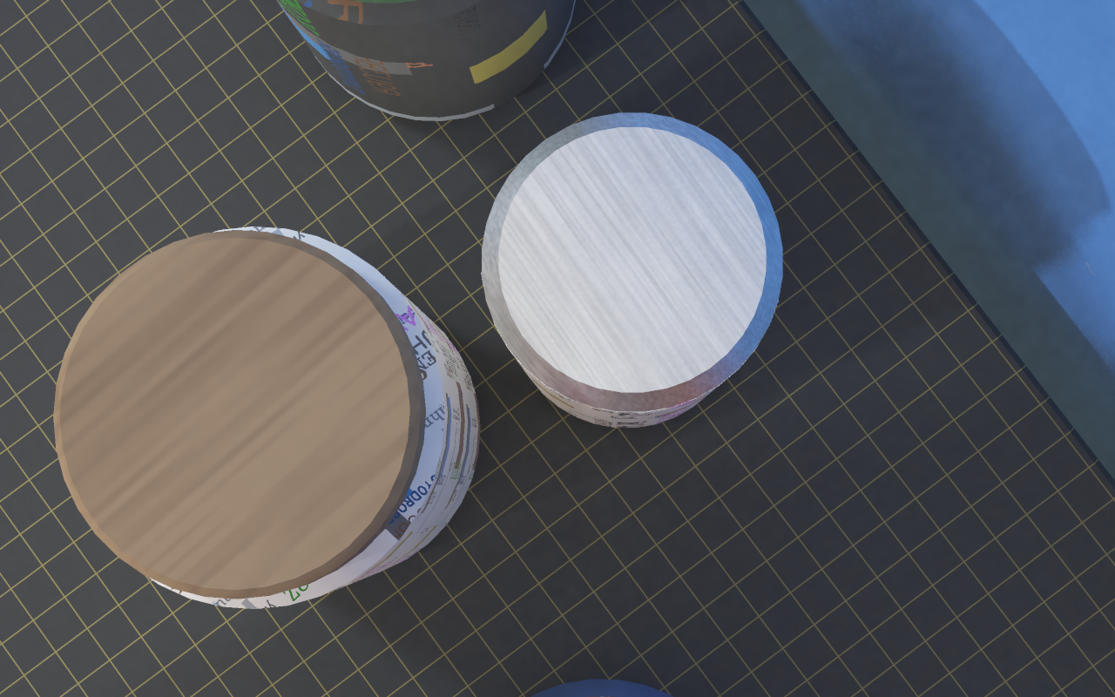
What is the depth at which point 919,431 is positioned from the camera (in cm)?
49.2

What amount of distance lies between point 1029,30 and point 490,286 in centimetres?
13.4

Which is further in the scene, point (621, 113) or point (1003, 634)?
point (1003, 634)

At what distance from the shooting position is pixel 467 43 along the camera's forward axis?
1.378ft

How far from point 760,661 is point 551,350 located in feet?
0.51

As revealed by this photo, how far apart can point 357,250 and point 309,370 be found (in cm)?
14.3

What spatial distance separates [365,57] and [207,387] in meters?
0.11

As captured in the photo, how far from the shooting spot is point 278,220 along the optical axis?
0.50 meters

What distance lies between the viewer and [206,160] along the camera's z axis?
0.50m

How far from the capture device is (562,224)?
37.6 centimetres

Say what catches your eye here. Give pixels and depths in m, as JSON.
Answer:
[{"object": "jar", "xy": [262, 419], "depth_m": 0.361}]

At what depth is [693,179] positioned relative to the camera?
376 mm

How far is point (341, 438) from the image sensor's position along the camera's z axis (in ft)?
1.18

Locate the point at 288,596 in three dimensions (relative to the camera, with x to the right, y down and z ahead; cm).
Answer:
(-5.8, 5.4, 37.6)

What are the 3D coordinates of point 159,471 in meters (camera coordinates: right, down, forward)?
(-0.083, 0.026, 0.360)

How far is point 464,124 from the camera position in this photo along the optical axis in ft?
1.65

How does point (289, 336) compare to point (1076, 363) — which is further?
point (1076, 363)

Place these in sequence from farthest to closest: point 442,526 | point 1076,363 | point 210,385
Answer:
point 1076,363
point 442,526
point 210,385
